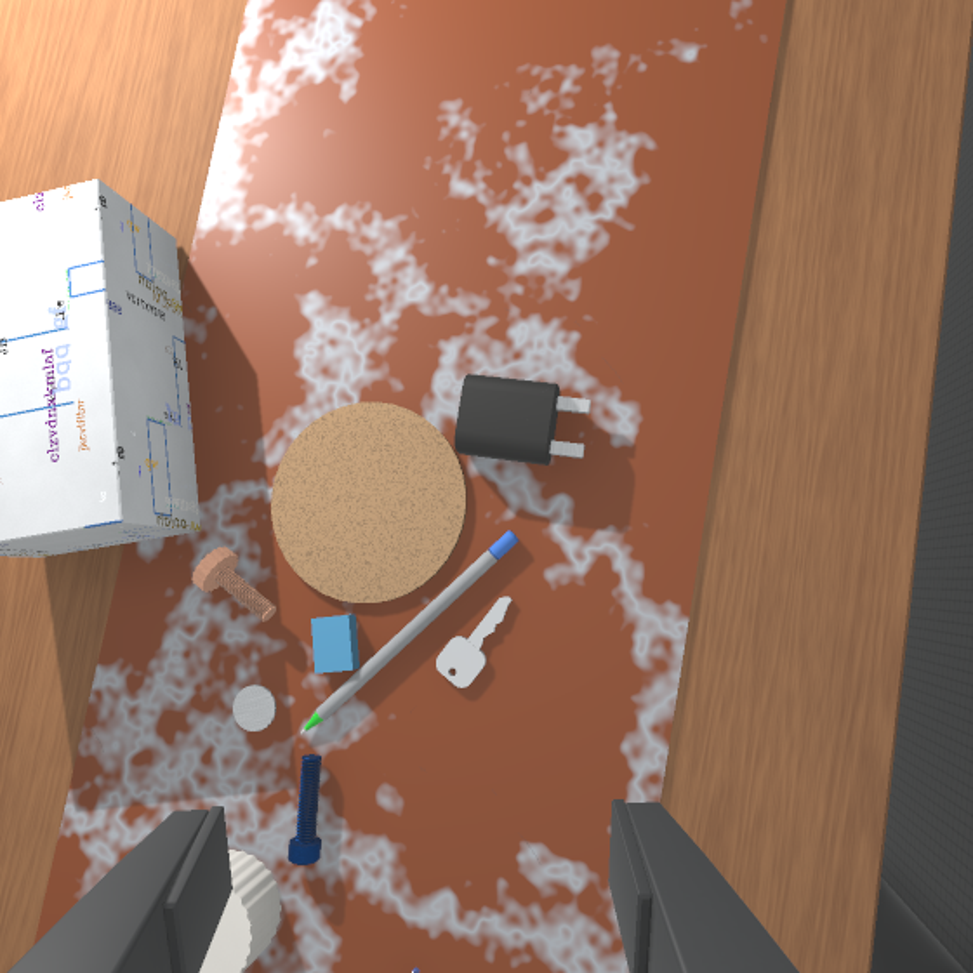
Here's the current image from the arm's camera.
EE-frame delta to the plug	3 cm right, then 3 cm up, then 24 cm forward
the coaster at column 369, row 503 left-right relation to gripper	left
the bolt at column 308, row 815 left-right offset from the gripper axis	7 cm left
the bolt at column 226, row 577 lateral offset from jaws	12 cm left
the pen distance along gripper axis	23 cm
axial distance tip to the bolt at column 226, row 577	25 cm
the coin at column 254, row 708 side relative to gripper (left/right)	left
